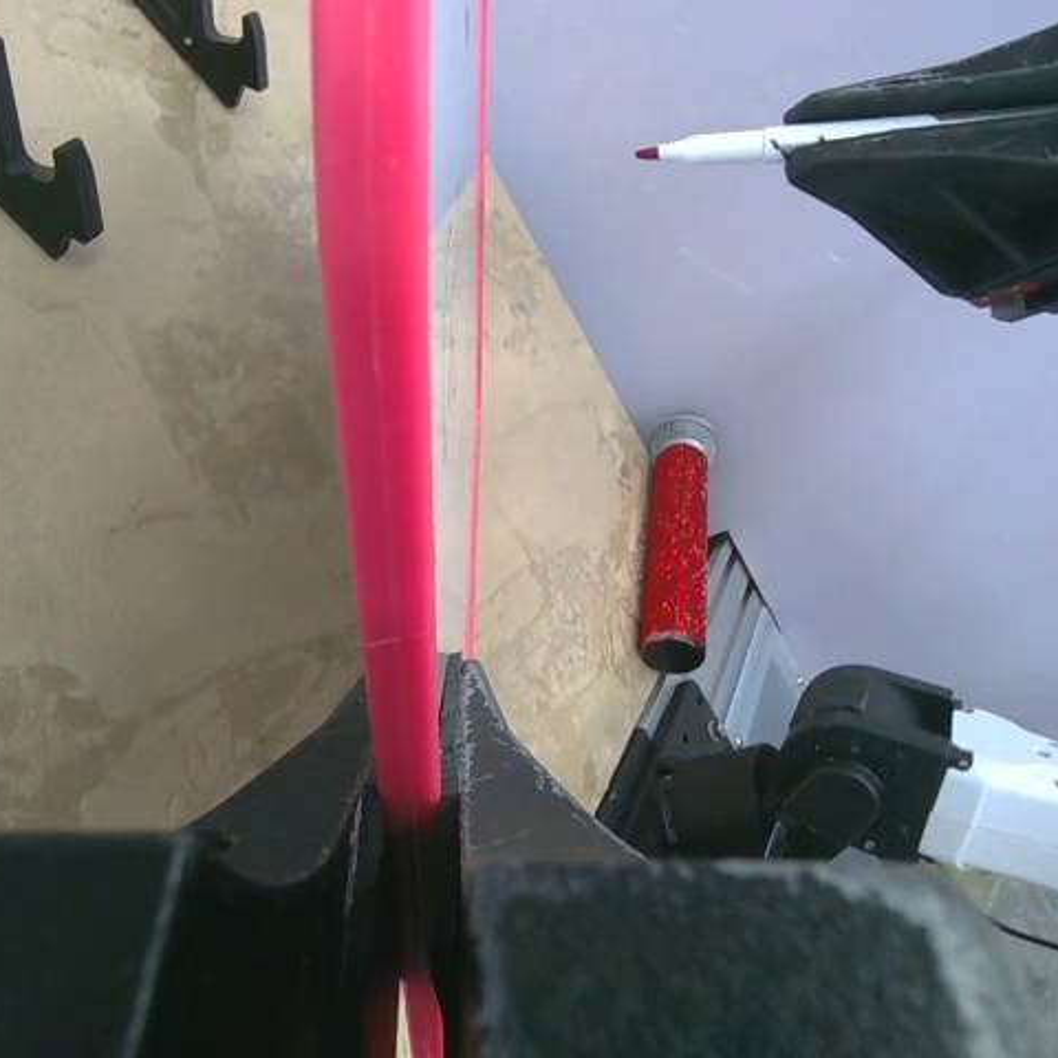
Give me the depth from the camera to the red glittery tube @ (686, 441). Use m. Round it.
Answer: 0.65 m.
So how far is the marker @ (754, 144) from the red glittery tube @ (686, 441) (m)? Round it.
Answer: 0.42 m.
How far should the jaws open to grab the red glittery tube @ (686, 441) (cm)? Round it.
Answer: 4 cm.
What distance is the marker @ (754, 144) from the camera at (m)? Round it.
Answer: 0.24 m.
